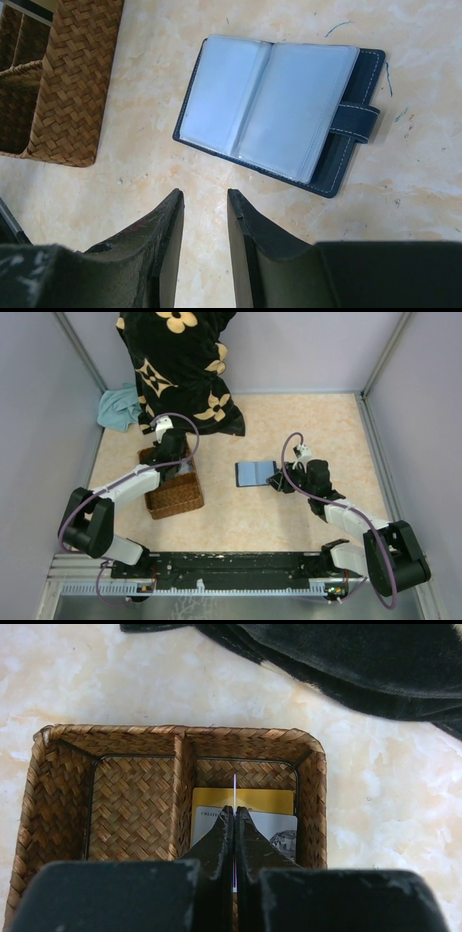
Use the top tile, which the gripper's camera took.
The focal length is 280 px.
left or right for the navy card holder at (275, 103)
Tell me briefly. The navy card holder at (275, 103) is positioned to the gripper's right.
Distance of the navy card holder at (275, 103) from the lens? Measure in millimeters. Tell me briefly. From the viewpoint of this photo, the navy card holder at (275, 103) is 207 millimetres away.
